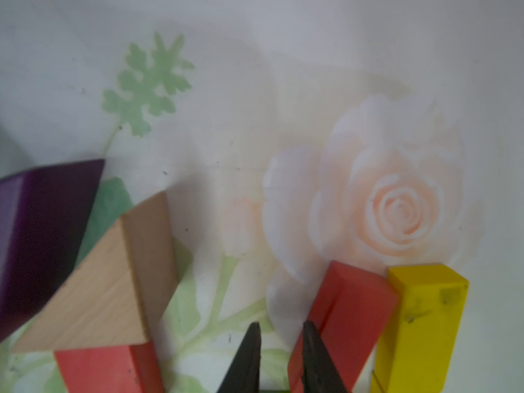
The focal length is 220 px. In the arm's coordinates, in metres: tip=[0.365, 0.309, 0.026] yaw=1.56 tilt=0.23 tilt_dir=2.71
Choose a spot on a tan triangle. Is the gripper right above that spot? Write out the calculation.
Tan triangle: at (91, 315)
Spot straight below the gripper: (280, 310)
Gap right in the image ≈ -0.060 m
Gap up in the image ≈ 0.025 m (measured parallel to the ground, though from here the point appears below the landing spot)
Image right, in the arm's axes = (cos(yaw), sin(yaw)) = (cos(1.56), sin(1.56)) = (0.011, 1.000)
Image up, in the arm's axes = (-sin(yaw), cos(yaw)) = (-1.000, 0.011)
Move = gap right × image right + gap up × image up = -0.060 × (0.011, 1.000) + 0.025 × (-1.000, 0.011) = (-0.026, -0.060) m
Target = tip + move = (0.365, 0.309) + (-0.026, -0.060) = (0.339, 0.249) m
Distance to move = √((-0.026)² + (-0.060)²) = 0.065 m
Lined up (within 0.02 m)? 0.065 ≥ 0.02, so no
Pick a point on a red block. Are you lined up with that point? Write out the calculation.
Red block: at (355, 302)
Spot straight below the gripper: (280, 310)
Gap right in the image ≈ 0.029 m
Gap up in the image ≈ 0.015 m
Image right, in the arm's axes = (cos(yaw), sin(yaw)) = (cos(1.56), sin(1.56)) = (0.011, 1.000)
Image up, in the arm's axes = (-sin(yaw), cos(yaw)) = (-1.000, 0.011)
Move = gap right × image right + gap up × image up = 0.029 × (0.011, 1.000) + 0.015 × (-1.000, 0.011) = (-0.015, 0.029) m
Target = tip + move = (0.365, 0.309) + (-0.015, 0.029) = (0.350, 0.338) m
Distance to move = √((-0.015)² + 0.029²) = 0.033 m
Lined up (within 0.02 m)? 0.033 ≥ 0.02, so no
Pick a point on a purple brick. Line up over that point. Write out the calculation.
Purple brick: at (30, 209)
Spot straight below the gripper: (280, 310)
Gap right in the image ≈ -0.075 m
Gap up in the image ≈ 0.056 m
Image right, in the arm's axes = (cos(yaw), sin(yaw)) = (cos(1.56), sin(1.56)) = (0.011, 1.000)
Image up, in the arm's axes = (-sin(yaw), cos(yaw)) = (-1.000, 0.011)
Move = gap right × image right + gap up × image up = -0.075 × (0.011, 1.000) + 0.056 × (-1.000, 0.011) = (-0.057, -0.074) m
Target = tip + move = (0.365, 0.309) + (-0.057, -0.074) = (0.308, 0.235) m
Distance to move = √((-0.057)² + (-0.074)²) = 0.093 m
Lined up before the move (within 0.02 m)? 0.093 ≥ 0.02, so no
